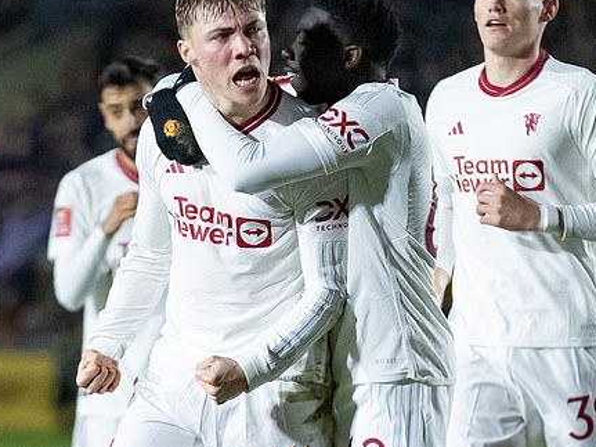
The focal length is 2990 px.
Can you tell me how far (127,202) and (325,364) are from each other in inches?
147

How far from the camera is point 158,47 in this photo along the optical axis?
32.1 m

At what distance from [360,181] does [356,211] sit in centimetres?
10

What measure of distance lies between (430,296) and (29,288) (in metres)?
19.8

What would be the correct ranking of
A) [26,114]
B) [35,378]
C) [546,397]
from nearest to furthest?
[546,397], [35,378], [26,114]

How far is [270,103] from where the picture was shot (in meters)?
8.51

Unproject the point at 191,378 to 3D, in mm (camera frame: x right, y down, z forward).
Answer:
(-299, 435, 8394)

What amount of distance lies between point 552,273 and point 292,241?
70.1 inches

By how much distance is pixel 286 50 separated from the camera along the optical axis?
878 centimetres

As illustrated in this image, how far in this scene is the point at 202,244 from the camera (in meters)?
8.48

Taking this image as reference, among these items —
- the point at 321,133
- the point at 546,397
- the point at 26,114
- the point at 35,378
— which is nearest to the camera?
the point at 321,133

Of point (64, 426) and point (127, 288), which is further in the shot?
point (64, 426)

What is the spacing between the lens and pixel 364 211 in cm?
839

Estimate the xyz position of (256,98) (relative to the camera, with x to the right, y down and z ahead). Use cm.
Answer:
(-12, -35, 836)

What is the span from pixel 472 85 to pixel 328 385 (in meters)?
2.26

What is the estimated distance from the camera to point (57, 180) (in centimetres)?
3082

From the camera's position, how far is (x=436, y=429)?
8400 mm

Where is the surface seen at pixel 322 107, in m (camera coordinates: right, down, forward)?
(0.07, -0.34, 8.82)

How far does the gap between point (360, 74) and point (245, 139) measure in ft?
2.10

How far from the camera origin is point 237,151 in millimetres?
8094

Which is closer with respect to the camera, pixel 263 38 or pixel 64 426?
pixel 263 38

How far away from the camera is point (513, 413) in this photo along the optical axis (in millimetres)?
10048
